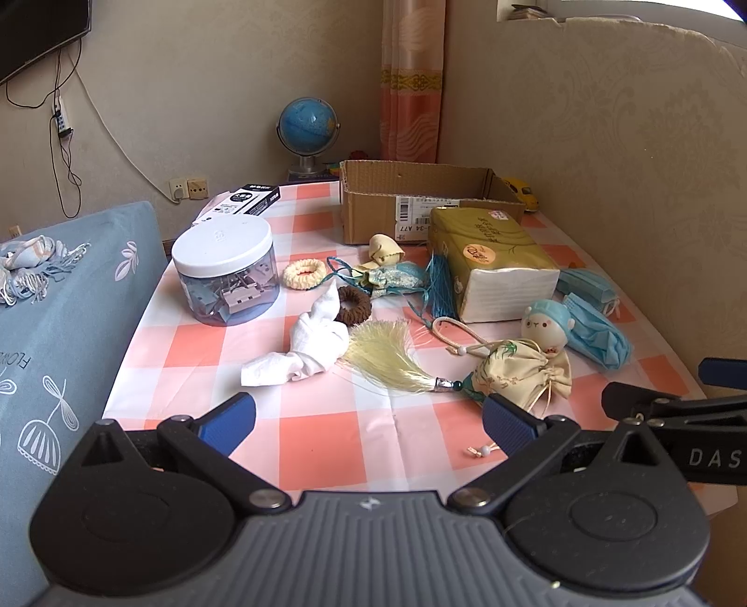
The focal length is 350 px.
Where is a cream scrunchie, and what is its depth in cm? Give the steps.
Location: (304, 275)
Endpoints: (282, 277), (326, 271)
Span in pixels = √((326 − 282)² + (277 − 271)²) = 44 px
Real span ≈ 4.6 cm
Distance = focal length × real span ÷ span in pixels = 350 × 4.6 ÷ 44 = 36.6 cm
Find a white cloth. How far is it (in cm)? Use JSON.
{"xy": [320, 340], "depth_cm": 25.9}
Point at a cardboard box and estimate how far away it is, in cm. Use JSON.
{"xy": [385, 197], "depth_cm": 37.6}
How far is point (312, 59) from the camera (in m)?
1.038
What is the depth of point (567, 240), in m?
0.465
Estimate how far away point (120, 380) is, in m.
0.249
